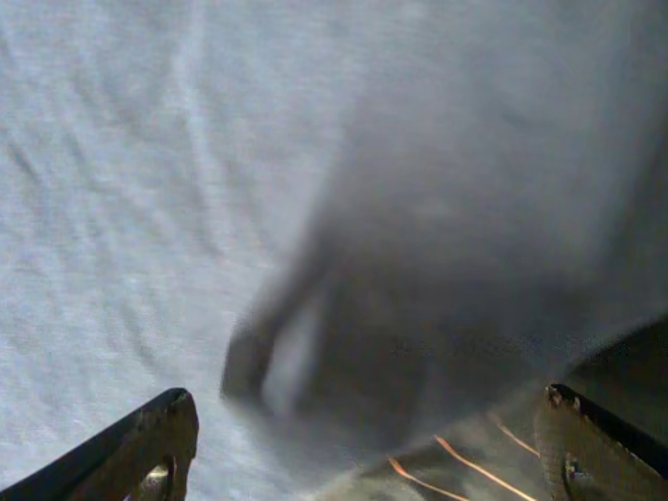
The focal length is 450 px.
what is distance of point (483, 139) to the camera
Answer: 9.3 cm
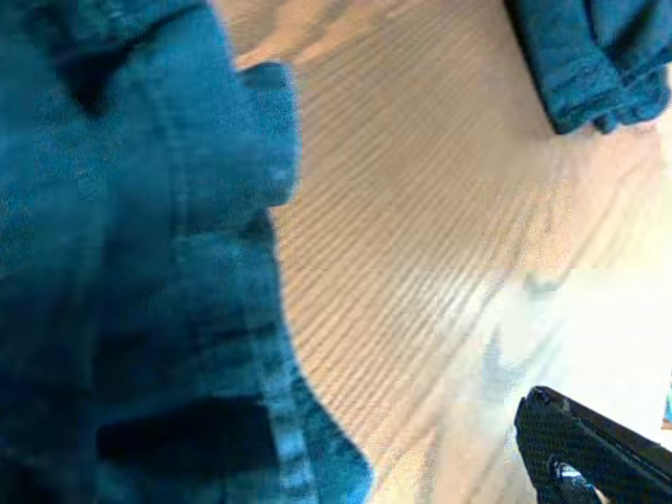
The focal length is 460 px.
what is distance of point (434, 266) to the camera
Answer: 24.3 cm
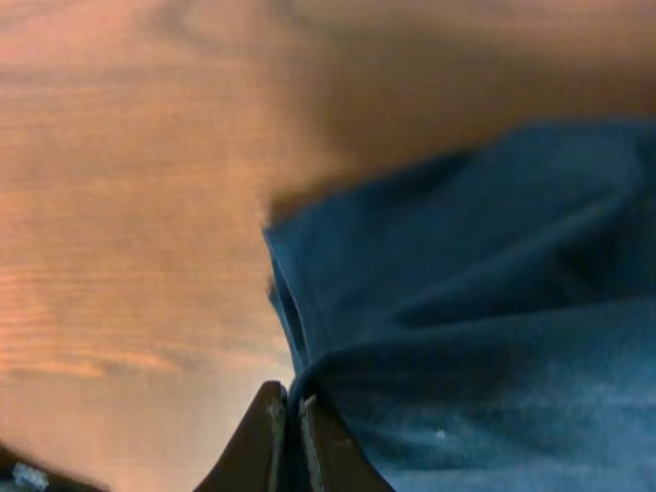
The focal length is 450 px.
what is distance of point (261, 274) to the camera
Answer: 31.2 cm
